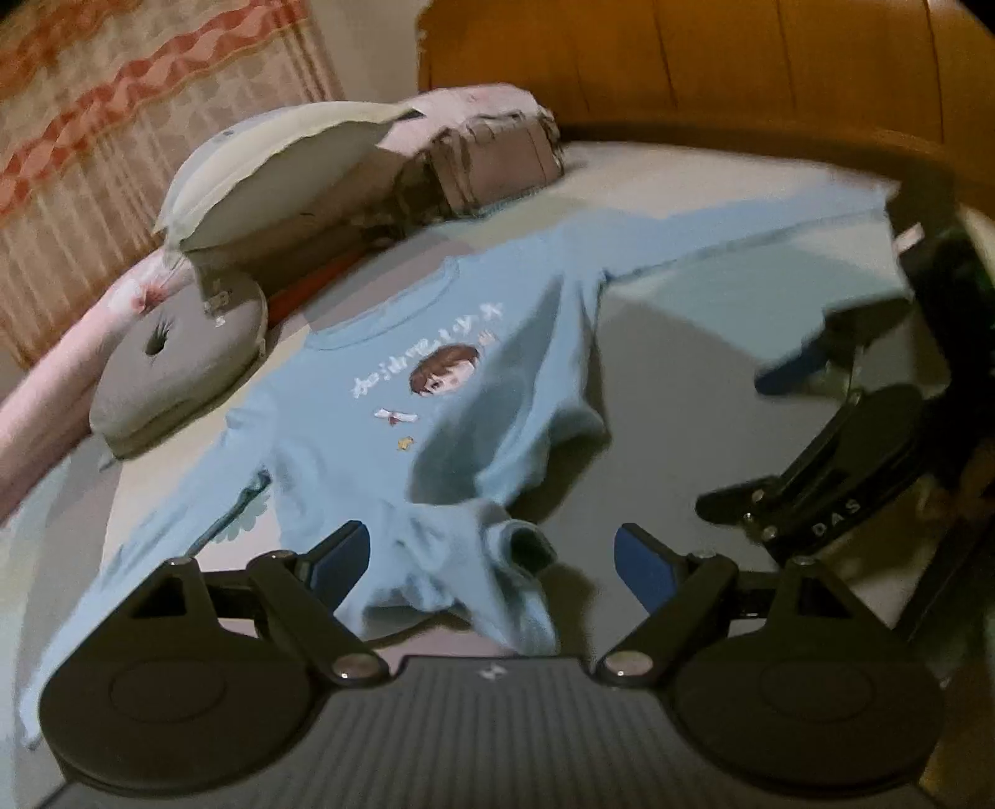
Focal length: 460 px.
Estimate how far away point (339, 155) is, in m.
0.609
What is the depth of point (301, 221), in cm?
70.4
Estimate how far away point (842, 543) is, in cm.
17.5
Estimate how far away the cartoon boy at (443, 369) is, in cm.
39.3
